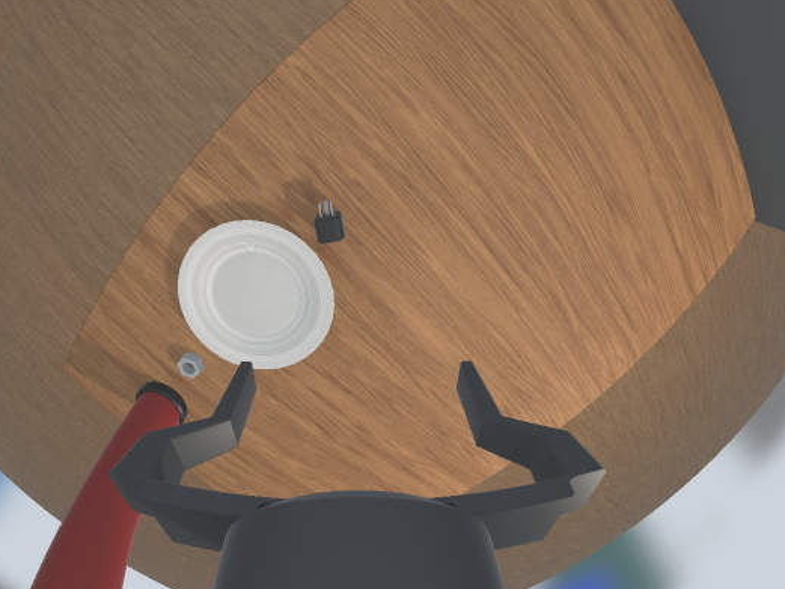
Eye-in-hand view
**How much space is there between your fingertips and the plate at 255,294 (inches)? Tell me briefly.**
Distance is 14.0 inches.

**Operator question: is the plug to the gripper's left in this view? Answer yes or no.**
yes

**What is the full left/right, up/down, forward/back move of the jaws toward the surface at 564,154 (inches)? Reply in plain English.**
About 10.3 inches to the right, 2.7 inches up and 12.8 inches forward.

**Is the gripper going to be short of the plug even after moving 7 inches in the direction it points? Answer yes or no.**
yes

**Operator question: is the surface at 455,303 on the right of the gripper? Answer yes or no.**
yes

